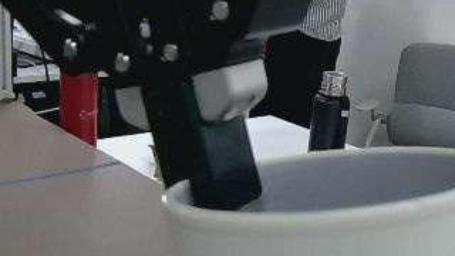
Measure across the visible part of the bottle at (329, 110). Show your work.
Real size: about 6.7 cm
Edges: (313, 109), (349, 113)
Size in the image = sqrt((349 - 313)^2 + (113 - 109)^2) = 36 px
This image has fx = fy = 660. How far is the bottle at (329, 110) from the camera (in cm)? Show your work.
Depth = focal length * real size / size in the image = 660 * 6.7 / 36 = 122.8 cm
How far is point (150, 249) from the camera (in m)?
0.76
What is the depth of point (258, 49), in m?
0.18
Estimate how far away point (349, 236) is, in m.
0.12
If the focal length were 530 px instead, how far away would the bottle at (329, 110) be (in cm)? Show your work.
Depth = focal length * real size / size in the image = 530 * 6.7 / 36 = 98.6 cm
